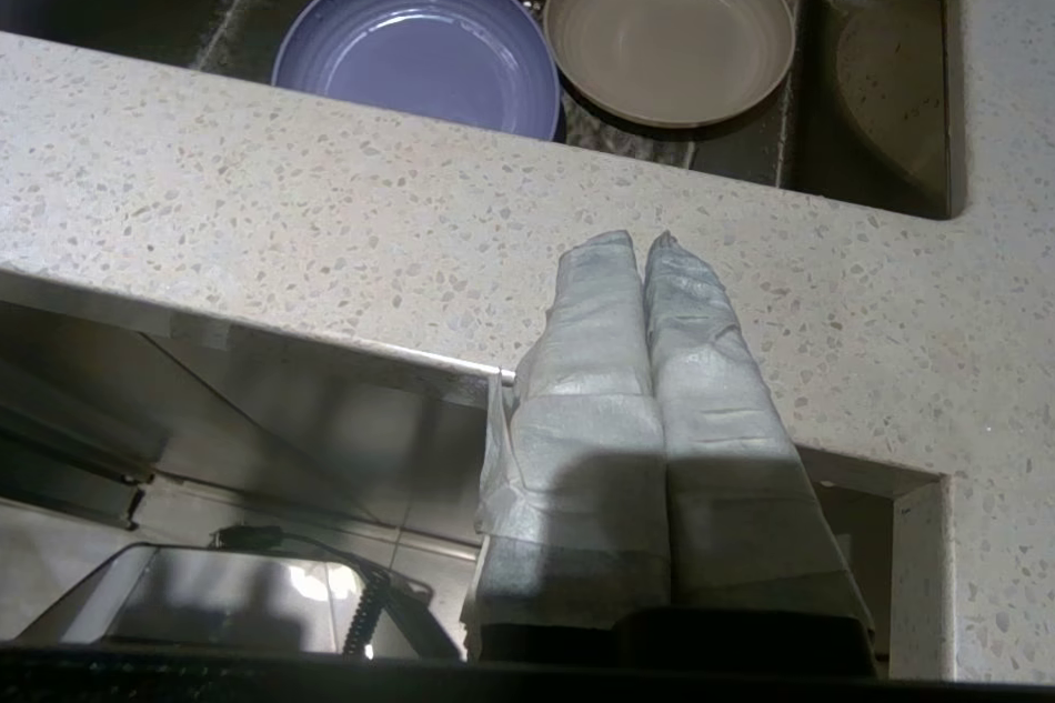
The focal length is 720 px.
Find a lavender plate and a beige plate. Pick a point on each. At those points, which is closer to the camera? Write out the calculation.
Lavender plate: pixel (418, 43), depth ≈ 51.3 cm
Beige plate: pixel (670, 32), depth ≈ 58.5 cm
Compare the depths: 51.3 < 58.5
Closer: lavender plate
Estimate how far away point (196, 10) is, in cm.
54.9
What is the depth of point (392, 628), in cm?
74.2
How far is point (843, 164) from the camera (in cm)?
44.3
